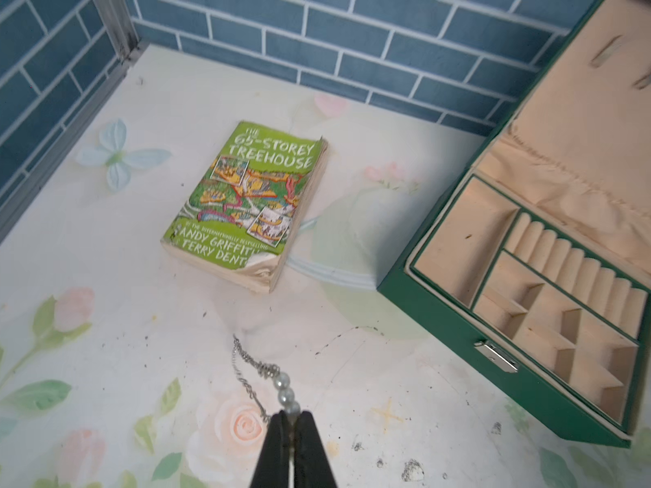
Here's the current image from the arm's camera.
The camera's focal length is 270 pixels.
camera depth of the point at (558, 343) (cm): 30
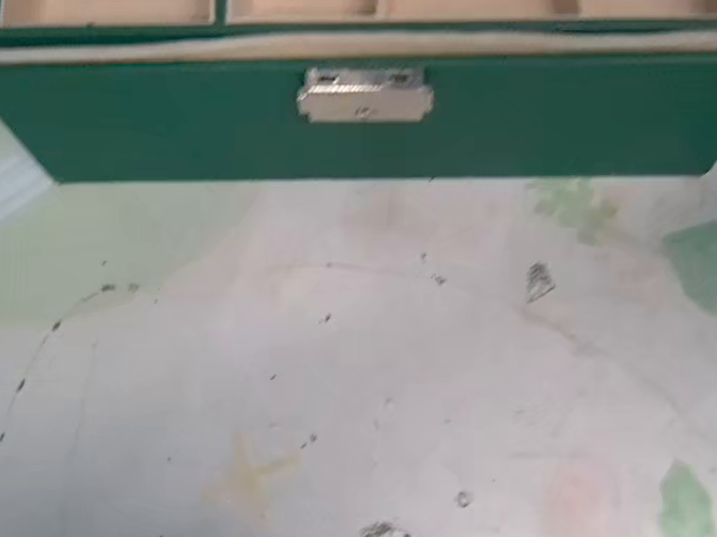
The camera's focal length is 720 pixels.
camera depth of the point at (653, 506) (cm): 21
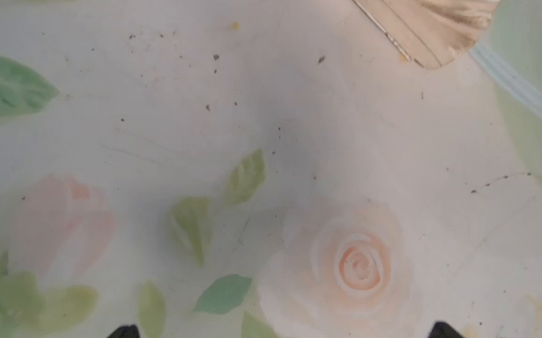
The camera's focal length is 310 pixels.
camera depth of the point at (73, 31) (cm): 15
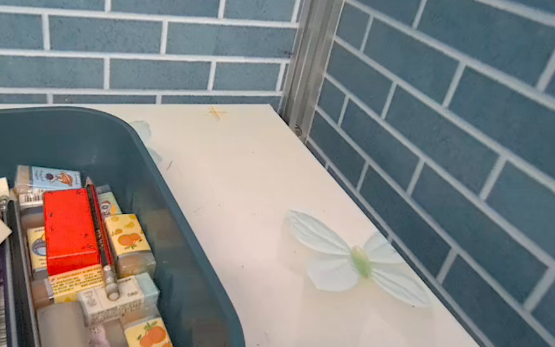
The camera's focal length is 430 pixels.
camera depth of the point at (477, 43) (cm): 38
